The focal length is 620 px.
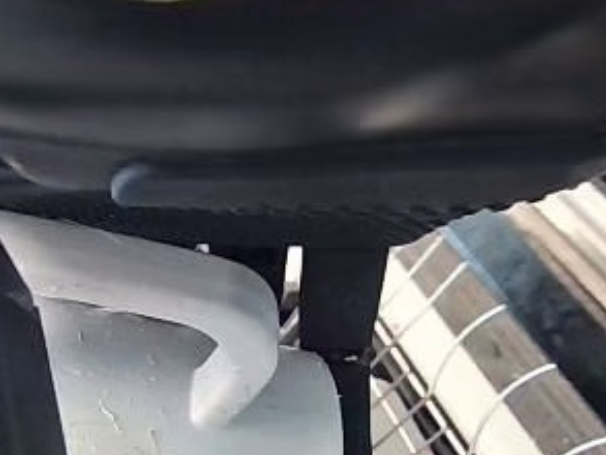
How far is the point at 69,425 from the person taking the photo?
99 millimetres

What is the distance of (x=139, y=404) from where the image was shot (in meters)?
0.103

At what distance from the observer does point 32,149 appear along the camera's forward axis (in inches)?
2.14

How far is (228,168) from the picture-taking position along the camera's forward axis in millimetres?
59

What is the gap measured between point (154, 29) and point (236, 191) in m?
0.019

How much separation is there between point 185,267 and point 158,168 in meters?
0.037

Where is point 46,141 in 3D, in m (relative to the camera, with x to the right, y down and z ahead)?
(-0.023, -0.008, 0.054)

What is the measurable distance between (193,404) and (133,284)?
0.029 m

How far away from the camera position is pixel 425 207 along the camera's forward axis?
0.077 metres

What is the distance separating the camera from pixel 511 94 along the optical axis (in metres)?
0.059

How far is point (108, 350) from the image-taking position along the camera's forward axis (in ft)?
0.344

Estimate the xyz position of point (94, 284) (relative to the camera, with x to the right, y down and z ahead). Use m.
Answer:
(-0.030, 0.008, 0.086)

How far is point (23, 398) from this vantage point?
0.190 feet

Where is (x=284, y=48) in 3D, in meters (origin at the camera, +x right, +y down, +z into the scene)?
(-0.002, -0.014, 0.052)

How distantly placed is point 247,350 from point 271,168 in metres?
0.046

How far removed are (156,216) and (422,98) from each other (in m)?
0.040

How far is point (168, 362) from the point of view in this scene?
4.20 inches
